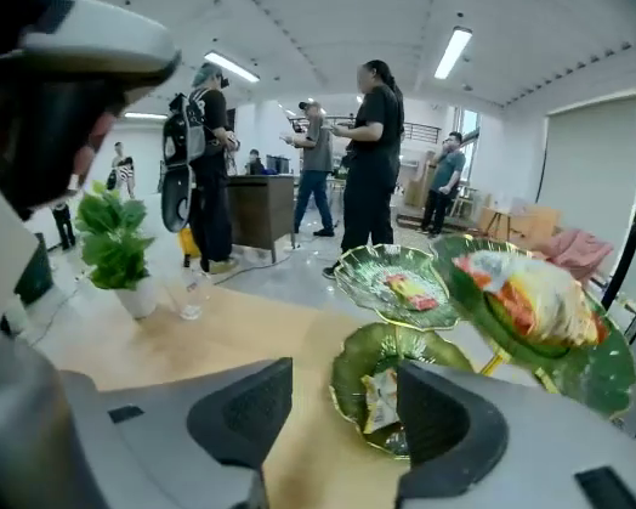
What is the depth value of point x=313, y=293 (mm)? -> 1272 mm.
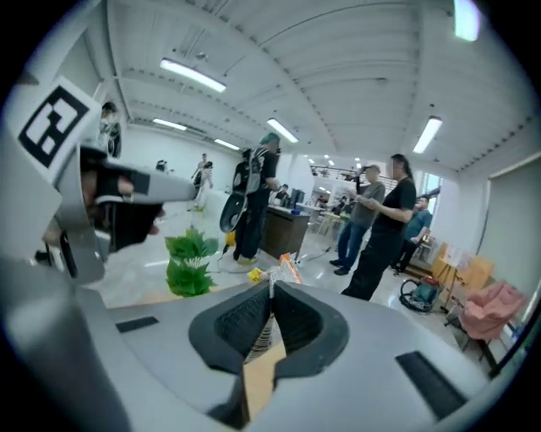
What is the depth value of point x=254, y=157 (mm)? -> 1210 mm.
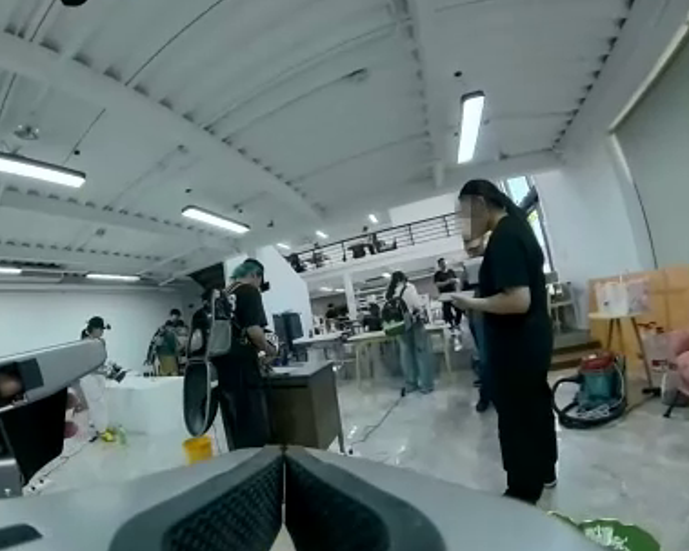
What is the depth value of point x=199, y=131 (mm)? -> 2055 mm.
